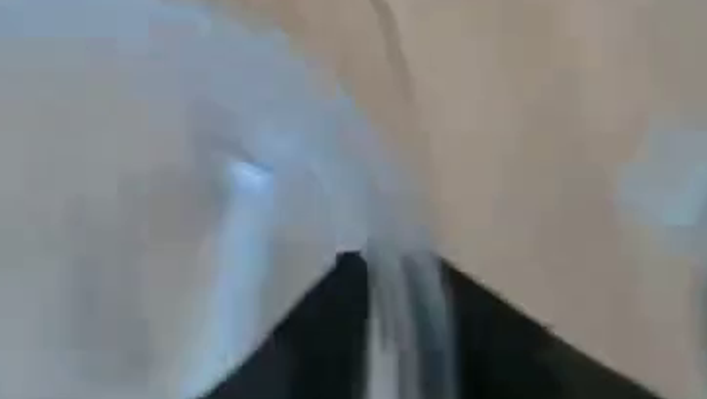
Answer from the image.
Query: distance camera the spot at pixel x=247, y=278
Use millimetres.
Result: 166 millimetres
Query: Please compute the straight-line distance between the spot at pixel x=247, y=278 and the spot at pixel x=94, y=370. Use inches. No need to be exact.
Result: 2 inches
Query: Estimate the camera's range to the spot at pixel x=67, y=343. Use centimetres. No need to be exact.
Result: 16 centimetres
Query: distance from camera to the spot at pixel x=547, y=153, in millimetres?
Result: 169 millimetres
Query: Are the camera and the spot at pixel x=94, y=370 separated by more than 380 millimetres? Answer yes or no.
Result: No
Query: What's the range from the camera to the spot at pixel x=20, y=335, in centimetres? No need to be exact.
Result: 16 centimetres
